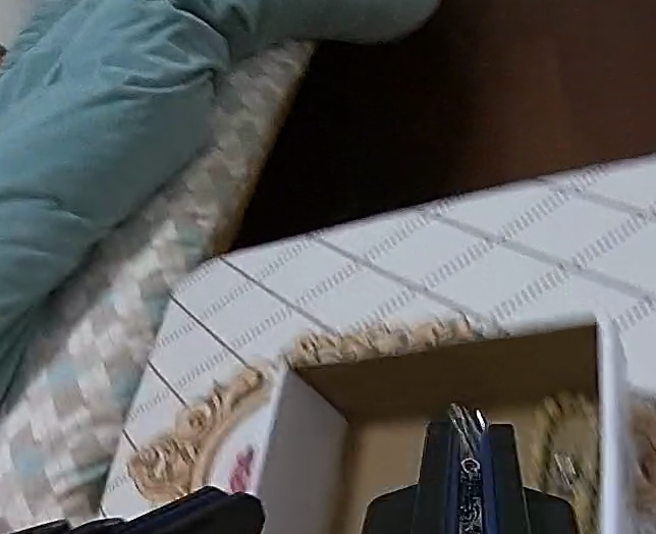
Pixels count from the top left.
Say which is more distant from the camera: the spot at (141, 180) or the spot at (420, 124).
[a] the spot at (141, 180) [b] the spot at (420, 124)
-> [b] the spot at (420, 124)
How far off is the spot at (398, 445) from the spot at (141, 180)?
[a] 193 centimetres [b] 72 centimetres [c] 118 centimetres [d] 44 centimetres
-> [d] 44 centimetres
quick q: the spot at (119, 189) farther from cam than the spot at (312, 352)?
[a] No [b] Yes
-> [b] Yes
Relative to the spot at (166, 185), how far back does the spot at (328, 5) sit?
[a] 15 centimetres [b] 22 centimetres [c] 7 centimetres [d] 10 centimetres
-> [b] 22 centimetres
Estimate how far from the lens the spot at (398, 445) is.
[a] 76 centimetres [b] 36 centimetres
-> [b] 36 centimetres
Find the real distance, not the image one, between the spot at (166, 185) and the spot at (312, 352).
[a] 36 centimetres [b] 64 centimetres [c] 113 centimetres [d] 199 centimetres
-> [a] 36 centimetres
